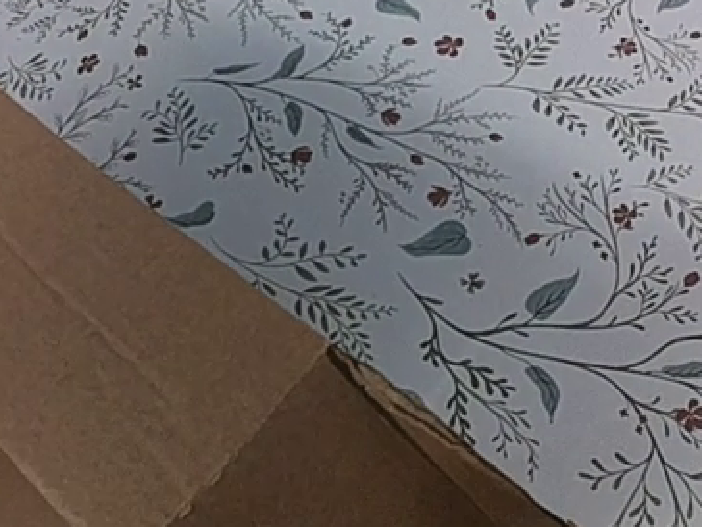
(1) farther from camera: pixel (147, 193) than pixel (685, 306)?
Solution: yep
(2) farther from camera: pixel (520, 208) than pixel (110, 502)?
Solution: yep
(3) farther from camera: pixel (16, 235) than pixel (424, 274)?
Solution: nope
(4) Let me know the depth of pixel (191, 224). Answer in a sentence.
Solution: As far as I can tell, pixel (191, 224) is 344 millimeters from the camera.
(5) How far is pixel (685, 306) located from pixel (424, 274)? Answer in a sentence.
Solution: The direct distance between pixel (685, 306) and pixel (424, 274) works out to 132 millimeters.
